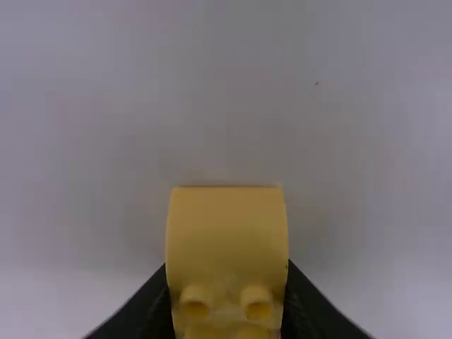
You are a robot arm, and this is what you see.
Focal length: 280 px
what correction lines the end effector up with the yellow block seen at (226, 237)? horizontal and vertical
The offset is 1 mm left and 26 mm up.
